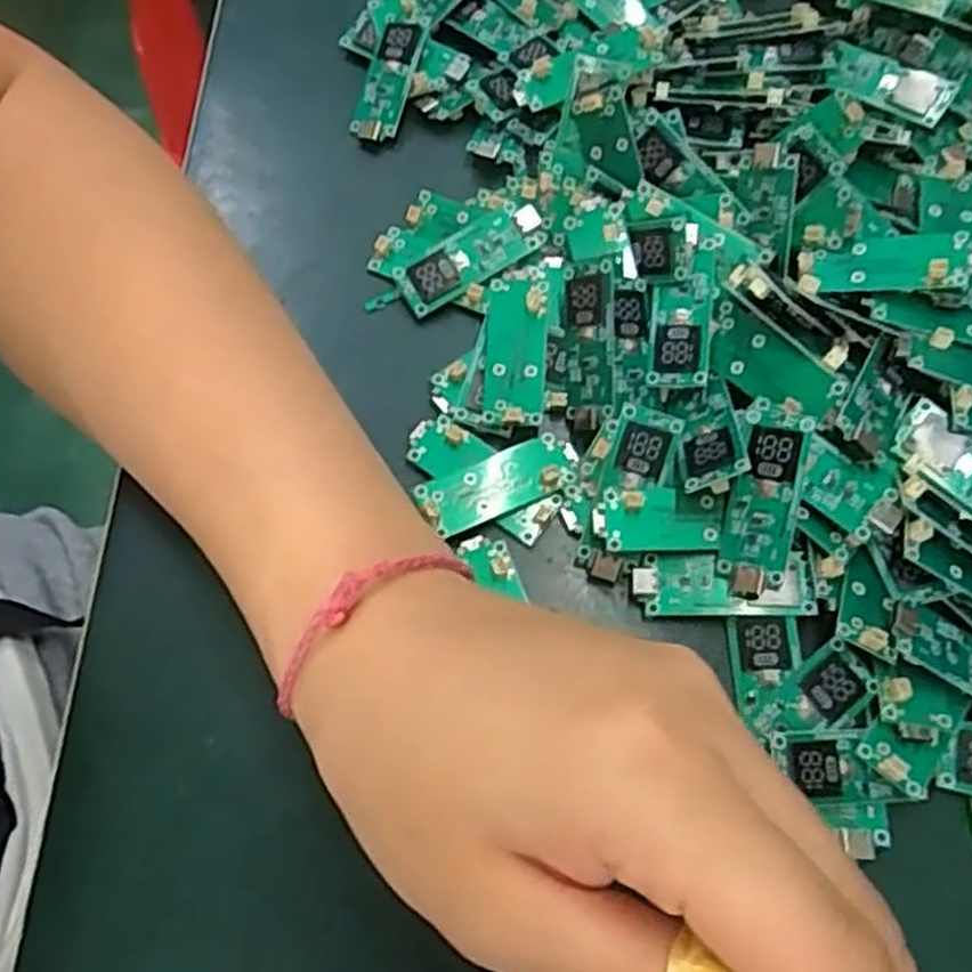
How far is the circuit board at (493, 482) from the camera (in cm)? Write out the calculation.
Endpoints: (425, 516), (568, 456)
Real size ~ 4.8 cm
Size in the image = sqrt((568 - 425)**2 + (516 - 456)**2) = 155 px
Focal length ~ 890 px
Distance from the camera = focal length * real size / size in the image = 890 * 4.8 / 155 = 27.6 cm
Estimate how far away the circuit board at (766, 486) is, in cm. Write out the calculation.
Endpoints: (778, 406), (743, 596)
Real size ~ 5.5 cm
Size in the image = sqrt((778 - 743)**2 + (596 - 406)**2) = 193 px
Distance from the camera = focal length * real size / size in the image = 890 * 5.5 / 193 = 25.4 cm
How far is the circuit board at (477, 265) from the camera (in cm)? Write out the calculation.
Endpoints: (404, 301), (536, 212)
Real size ~ 5.3 cm
Size in the image = sqrt((536 - 404)**2 + (301 - 212)**2) = 159 px
Distance from the camera = focal length * real size / size in the image = 890 * 5.3 / 159 = 29.7 cm
